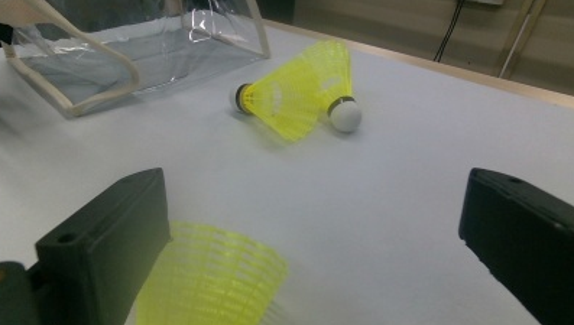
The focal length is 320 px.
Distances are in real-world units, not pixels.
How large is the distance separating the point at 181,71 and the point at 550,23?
134.3cm

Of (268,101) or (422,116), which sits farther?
(422,116)

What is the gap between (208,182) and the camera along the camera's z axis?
0.711 ft

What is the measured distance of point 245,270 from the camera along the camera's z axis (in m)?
0.114

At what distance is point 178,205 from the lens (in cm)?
19.9

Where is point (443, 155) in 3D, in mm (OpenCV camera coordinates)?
(125, -6, 251)

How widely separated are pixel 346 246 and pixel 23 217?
0.194m

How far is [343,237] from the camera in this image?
18.3cm

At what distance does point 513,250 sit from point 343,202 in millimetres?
133

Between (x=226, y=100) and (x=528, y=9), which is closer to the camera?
(x=226, y=100)

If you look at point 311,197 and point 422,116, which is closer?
point 311,197

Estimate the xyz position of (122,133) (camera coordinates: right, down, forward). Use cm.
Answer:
(-13.9, -2.4, 26.3)

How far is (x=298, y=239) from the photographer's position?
0.182 metres

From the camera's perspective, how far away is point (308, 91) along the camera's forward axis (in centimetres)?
27.5

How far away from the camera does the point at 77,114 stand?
28.1 centimetres

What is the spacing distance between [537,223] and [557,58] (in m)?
1.464

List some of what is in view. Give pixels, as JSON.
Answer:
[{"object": "yellow skirt", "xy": [210, 282]}]

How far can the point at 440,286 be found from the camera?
16.0cm
